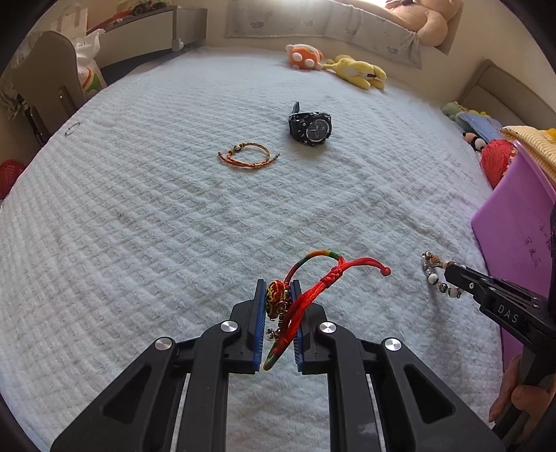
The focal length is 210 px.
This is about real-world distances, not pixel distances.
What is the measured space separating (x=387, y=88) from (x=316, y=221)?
3.056ft

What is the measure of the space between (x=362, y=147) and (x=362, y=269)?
0.751ft

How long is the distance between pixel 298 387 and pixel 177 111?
445mm

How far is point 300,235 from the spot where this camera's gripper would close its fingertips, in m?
0.085

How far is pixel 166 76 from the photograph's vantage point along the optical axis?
44.9 cm

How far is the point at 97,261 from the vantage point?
155 millimetres

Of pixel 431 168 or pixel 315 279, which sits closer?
pixel 315 279

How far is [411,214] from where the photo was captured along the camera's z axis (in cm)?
25.1

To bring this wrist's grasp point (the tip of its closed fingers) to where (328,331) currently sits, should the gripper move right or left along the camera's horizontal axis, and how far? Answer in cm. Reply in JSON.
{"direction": "right", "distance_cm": 2.0}

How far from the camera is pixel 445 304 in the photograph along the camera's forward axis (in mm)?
183

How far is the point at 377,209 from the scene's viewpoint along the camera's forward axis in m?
0.244

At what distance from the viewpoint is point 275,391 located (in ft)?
0.414

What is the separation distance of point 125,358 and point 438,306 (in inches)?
12.26

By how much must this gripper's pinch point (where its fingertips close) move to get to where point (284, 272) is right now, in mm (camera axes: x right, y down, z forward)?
(5, -1, 52)

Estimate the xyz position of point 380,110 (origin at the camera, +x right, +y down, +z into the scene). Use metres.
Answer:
(0.285, -0.341, 0.475)

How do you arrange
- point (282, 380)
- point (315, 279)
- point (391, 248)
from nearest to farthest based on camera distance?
1. point (282, 380)
2. point (315, 279)
3. point (391, 248)

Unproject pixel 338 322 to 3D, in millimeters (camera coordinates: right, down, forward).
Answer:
(51, 75, 163)

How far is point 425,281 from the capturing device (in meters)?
0.196

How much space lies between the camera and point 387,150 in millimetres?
341

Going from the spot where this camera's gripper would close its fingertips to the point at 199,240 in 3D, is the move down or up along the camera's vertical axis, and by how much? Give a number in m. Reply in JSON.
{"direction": "up", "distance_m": 0.028}

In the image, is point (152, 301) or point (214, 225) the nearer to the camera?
point (152, 301)

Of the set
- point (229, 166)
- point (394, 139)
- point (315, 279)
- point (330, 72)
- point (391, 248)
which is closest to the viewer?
point (315, 279)

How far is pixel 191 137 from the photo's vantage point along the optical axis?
0.907ft

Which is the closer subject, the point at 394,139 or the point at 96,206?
the point at 96,206

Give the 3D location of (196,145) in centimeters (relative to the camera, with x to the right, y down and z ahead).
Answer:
(-11.5, -12.3, 26.7)

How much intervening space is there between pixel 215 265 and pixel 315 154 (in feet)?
0.681
